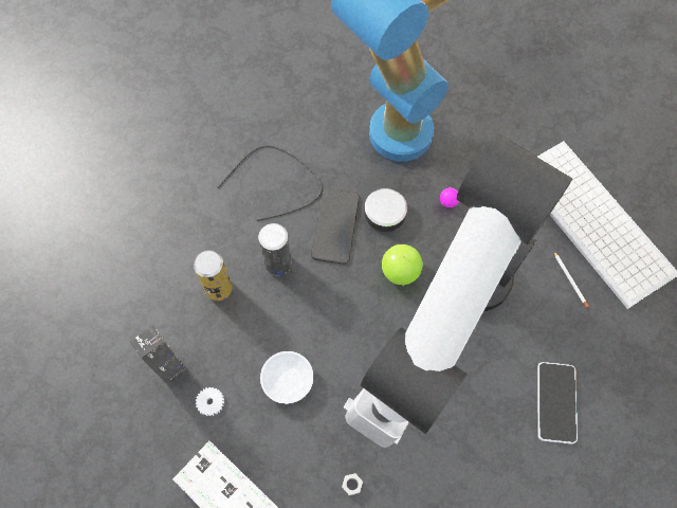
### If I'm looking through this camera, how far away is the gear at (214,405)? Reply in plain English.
Roughly 129 centimetres.

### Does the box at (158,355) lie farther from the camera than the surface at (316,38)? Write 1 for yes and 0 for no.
0

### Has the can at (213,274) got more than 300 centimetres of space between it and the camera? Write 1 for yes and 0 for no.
0

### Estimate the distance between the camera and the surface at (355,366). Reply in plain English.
I'd say 133 centimetres.

